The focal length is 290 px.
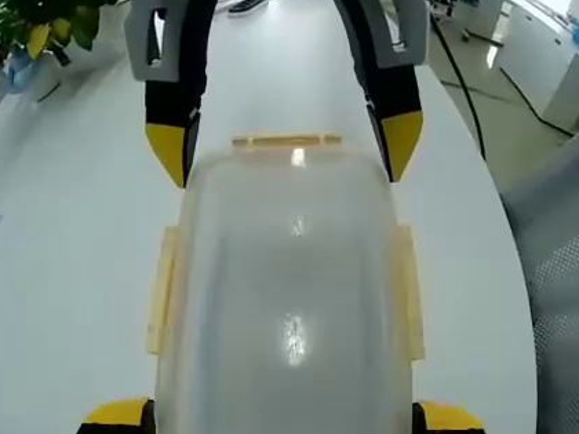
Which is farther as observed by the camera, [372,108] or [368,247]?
[368,247]

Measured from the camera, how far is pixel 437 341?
0.168 metres

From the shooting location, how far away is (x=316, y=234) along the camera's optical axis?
0.669 feet

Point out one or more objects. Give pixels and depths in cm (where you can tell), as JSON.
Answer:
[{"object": "clear plastic container", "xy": [283, 314]}, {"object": "white table", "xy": [57, 273], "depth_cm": 21.0}]

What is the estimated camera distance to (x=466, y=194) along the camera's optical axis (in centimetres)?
23.2

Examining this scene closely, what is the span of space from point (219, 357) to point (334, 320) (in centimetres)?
7.8

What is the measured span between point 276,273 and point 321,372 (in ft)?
0.236

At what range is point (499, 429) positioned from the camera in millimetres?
127

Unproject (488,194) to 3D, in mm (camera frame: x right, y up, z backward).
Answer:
(189, 30, -232)

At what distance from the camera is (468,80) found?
6.068 feet

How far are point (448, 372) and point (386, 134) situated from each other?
0.518ft

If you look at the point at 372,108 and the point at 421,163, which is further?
the point at 421,163

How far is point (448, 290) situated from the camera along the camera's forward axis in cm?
18.7

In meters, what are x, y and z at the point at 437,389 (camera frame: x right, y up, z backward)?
(0.101, -0.110, -0.151)

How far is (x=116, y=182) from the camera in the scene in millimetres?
260

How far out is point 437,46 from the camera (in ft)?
7.236

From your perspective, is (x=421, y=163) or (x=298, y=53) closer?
(x=421, y=163)

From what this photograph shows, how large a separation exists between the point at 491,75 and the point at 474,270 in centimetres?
278.9
